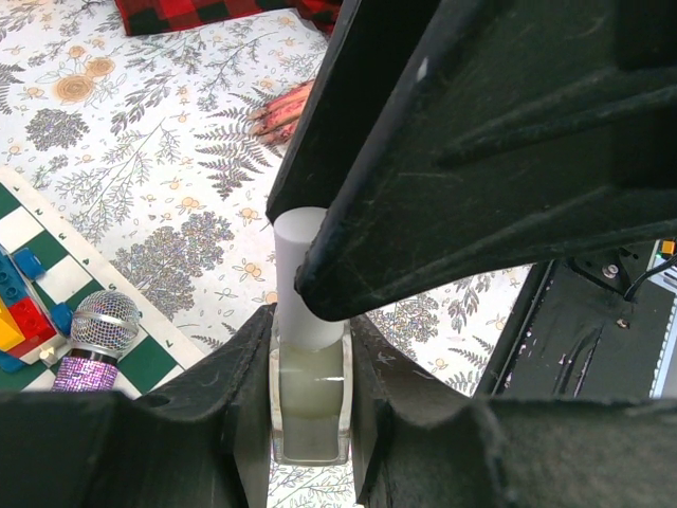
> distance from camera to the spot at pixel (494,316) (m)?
Roughly 0.442 m
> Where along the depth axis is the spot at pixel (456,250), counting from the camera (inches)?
Roughly 3.2 in
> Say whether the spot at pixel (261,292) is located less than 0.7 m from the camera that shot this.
Yes
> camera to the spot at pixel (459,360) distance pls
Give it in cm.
Roughly 41.7 cm
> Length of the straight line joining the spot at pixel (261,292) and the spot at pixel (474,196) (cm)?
Roughly 35.6 cm
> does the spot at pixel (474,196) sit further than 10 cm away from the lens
No
